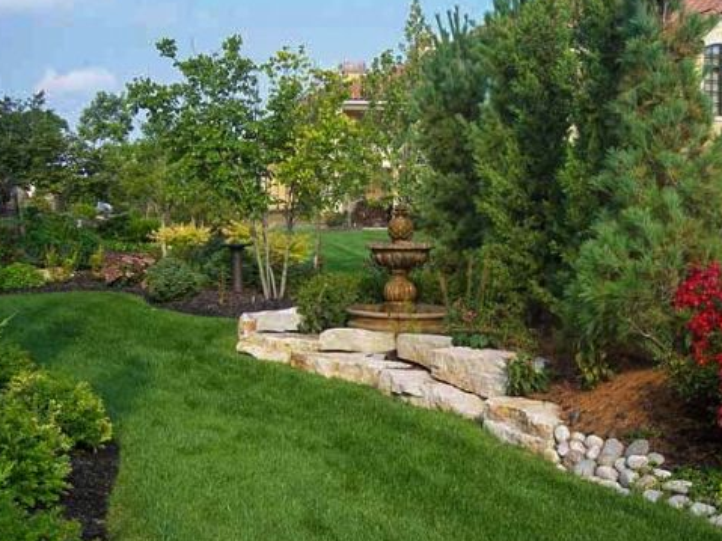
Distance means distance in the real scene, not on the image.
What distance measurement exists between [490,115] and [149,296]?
22.5ft

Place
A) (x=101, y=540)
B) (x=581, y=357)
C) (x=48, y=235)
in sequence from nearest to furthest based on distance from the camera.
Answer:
(x=101, y=540) < (x=581, y=357) < (x=48, y=235)

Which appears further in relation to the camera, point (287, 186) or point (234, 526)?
point (287, 186)

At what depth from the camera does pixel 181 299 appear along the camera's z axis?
14234 mm

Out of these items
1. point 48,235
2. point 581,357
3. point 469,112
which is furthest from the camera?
point 48,235

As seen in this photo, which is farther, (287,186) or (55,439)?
(287,186)

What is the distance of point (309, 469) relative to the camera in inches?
254

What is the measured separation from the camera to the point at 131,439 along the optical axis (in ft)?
23.7

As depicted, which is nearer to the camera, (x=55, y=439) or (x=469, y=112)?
(x=55, y=439)

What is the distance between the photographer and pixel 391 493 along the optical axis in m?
5.95

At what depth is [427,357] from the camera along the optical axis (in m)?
8.91

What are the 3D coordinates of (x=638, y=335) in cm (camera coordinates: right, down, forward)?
(205, 48, 716)

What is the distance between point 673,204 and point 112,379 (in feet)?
17.6

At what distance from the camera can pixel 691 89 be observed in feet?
24.6

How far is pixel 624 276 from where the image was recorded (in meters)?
6.98

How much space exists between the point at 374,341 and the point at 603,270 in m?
3.22

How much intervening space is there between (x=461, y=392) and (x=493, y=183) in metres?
2.00

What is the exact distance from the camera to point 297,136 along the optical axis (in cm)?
1360

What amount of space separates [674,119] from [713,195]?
64 centimetres

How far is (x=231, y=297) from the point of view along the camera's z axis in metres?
14.0

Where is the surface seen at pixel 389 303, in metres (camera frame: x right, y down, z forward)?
(0.31, 0.35, 10.40)

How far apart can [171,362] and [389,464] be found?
164 inches

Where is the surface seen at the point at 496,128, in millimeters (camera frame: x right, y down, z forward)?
(1313, -1371, 9403)
